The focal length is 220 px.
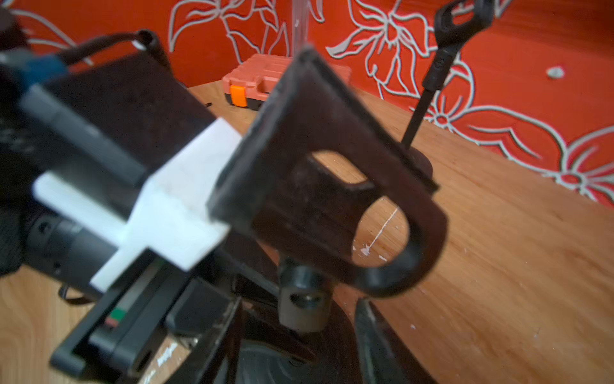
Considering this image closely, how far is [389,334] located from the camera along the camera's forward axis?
0.241 feet

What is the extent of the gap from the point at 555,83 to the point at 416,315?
0.43 meters

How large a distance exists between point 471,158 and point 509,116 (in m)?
0.11

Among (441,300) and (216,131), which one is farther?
(441,300)

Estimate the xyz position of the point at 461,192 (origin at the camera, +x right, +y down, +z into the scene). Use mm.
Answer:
(258, 7, 344)

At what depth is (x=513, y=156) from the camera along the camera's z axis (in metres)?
0.43

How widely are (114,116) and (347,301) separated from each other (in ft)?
0.77

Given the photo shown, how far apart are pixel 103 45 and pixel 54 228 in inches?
3.55

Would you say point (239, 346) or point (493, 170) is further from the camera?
point (493, 170)

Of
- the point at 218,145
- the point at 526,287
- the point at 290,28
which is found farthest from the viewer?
the point at 290,28

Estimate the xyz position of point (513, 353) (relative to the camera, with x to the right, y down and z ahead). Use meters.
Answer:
(0.200, 0.145, 0.202)

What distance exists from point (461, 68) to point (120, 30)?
725mm

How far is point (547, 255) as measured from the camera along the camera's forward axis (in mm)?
274

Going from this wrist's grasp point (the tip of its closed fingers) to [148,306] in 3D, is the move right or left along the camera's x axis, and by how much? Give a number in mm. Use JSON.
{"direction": "left", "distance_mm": 66}

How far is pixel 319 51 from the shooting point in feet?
2.30

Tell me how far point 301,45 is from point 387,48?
321 millimetres

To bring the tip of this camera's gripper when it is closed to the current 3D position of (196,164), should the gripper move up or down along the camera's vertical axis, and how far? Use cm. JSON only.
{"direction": "up", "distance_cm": 5.6}

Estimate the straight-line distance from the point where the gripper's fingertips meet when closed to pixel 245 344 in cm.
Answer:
3.8

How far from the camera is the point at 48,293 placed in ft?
0.71

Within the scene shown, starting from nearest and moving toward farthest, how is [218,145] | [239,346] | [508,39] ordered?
1. [218,145]
2. [239,346]
3. [508,39]

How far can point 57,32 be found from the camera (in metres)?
0.41

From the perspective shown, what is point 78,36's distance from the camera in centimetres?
43.1

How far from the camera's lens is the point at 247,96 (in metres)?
0.47

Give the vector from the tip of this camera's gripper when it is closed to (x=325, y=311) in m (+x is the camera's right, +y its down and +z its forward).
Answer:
(0.009, -0.005, -0.010)

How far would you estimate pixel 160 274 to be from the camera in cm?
10.0

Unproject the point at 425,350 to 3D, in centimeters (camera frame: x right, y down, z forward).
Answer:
(11.7, 14.1, 19.9)

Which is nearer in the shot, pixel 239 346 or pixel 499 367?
pixel 239 346
